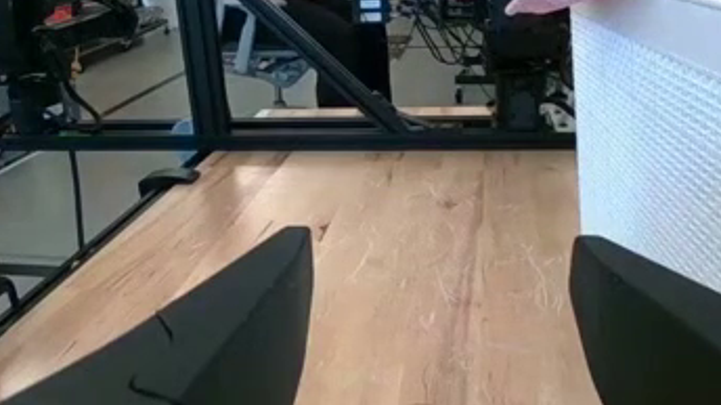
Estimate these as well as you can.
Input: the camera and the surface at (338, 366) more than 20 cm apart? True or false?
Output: true
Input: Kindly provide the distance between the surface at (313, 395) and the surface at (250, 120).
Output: It's about 56 cm.
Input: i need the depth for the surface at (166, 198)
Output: 73 cm.
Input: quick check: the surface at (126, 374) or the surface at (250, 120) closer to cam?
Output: The surface at (126, 374) is in front.
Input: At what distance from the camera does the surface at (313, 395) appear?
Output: Its depth is about 42 cm.
